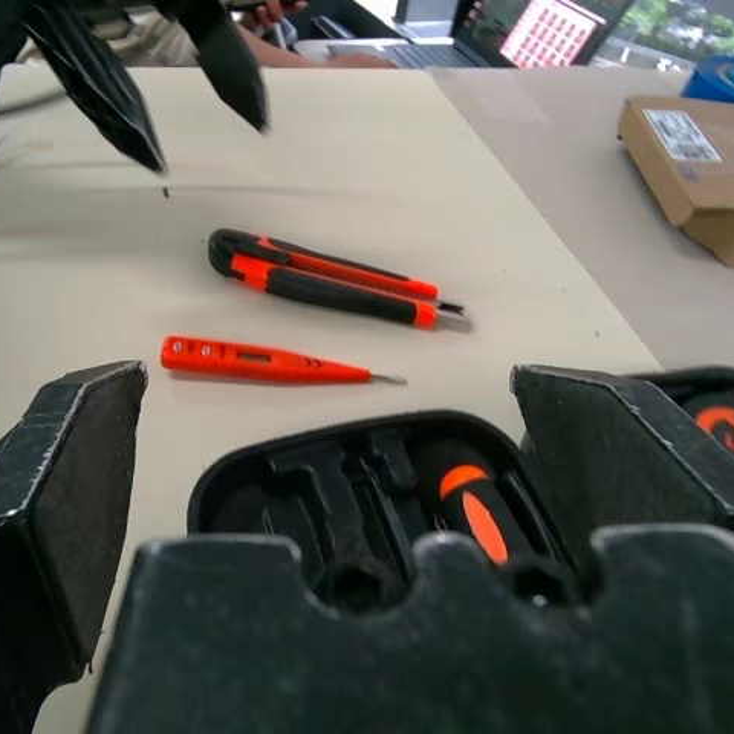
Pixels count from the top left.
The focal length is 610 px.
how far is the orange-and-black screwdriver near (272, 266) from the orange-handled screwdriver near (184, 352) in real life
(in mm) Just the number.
77
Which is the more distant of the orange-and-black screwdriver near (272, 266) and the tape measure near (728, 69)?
tape measure
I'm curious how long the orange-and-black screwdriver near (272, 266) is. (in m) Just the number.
0.15
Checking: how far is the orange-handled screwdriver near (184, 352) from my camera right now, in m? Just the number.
0.30
